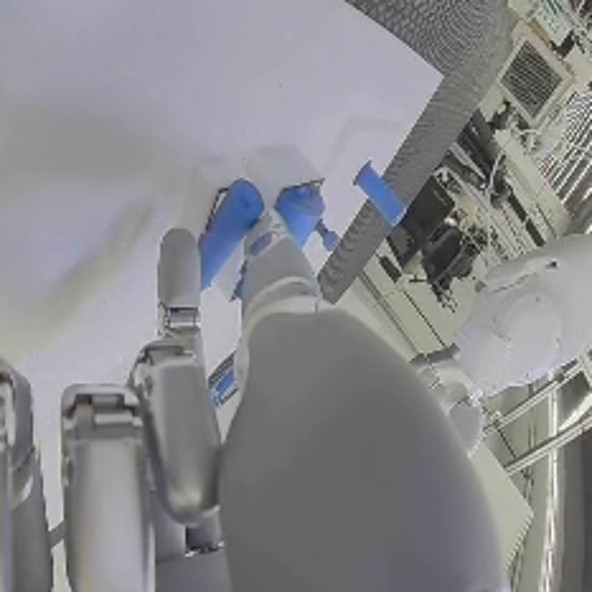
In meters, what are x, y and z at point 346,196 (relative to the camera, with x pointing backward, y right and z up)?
(-0.291, 0.044, 0.068)

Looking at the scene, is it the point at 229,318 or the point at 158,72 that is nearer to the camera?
the point at 158,72

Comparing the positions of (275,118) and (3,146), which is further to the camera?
(275,118)

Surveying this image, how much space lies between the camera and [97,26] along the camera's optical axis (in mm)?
64

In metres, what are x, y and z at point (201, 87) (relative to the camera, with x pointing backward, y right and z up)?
(-0.103, -0.029, 0.056)

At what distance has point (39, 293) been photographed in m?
0.10

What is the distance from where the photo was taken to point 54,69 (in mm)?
61

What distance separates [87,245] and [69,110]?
4.3 cm

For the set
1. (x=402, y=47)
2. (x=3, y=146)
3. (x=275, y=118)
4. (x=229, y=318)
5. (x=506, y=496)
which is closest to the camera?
(x=3, y=146)

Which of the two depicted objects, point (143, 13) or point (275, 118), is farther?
point (275, 118)

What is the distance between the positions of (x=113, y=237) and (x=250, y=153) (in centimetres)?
6.7

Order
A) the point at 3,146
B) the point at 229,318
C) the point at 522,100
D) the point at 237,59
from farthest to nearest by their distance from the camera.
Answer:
1. the point at 522,100
2. the point at 229,318
3. the point at 237,59
4. the point at 3,146

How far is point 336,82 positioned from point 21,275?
15.6 centimetres

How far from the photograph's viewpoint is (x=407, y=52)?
0.21 metres

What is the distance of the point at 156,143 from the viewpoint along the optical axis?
0.336 ft

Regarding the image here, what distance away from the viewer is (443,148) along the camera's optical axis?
558mm

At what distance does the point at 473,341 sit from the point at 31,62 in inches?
15.84

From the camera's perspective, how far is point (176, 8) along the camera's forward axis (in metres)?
0.08

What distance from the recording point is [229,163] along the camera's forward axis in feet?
0.46

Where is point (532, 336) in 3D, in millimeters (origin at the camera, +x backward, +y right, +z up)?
(-329, 258, -28)

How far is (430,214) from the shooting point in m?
1.71

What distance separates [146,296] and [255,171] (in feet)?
0.23

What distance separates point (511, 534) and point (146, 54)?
1.48m
